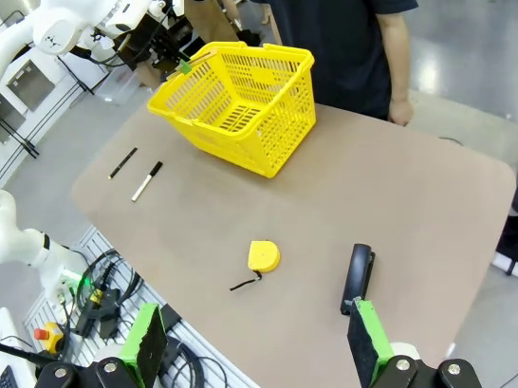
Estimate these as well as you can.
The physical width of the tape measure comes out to 62 millimetres.
